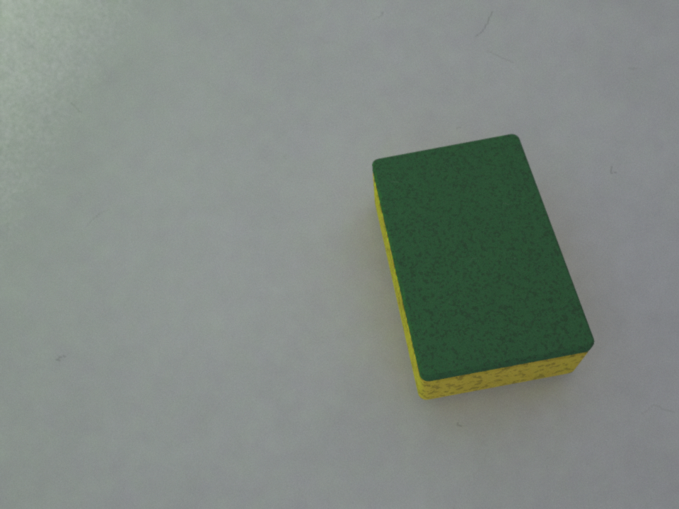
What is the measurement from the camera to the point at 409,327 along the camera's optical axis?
24.9 centimetres

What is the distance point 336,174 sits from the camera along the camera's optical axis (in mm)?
321

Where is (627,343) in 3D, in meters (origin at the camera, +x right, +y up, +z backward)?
(0.119, -0.037, -0.270)

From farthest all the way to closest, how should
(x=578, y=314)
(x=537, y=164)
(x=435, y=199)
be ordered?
(x=537, y=164) > (x=435, y=199) > (x=578, y=314)

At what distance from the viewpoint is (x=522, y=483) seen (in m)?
0.248

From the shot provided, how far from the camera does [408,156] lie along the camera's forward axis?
0.925 ft

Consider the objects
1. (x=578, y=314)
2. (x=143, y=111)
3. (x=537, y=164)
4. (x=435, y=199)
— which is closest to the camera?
(x=578, y=314)

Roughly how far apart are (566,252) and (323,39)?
0.584 feet

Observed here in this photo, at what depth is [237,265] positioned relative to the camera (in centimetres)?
30.2

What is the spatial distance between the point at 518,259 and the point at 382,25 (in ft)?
0.579

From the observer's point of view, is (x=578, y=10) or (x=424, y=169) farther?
(x=578, y=10)

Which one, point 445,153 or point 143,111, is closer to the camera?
point 445,153

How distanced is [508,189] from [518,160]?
0.051 ft

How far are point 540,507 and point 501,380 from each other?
0.048 m

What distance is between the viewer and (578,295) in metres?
0.281

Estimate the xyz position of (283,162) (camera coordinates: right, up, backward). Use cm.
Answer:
(-2.8, 4.6, -32.7)

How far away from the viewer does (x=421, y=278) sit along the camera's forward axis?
0.255 metres

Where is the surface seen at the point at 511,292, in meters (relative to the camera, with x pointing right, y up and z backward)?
(0.066, -0.014, -0.249)

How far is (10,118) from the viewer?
1.170 ft

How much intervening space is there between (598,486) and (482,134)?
169 millimetres

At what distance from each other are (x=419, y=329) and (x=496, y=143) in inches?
3.64

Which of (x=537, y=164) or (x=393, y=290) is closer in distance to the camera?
(x=393, y=290)

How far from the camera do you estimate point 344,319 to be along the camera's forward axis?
11.23 inches
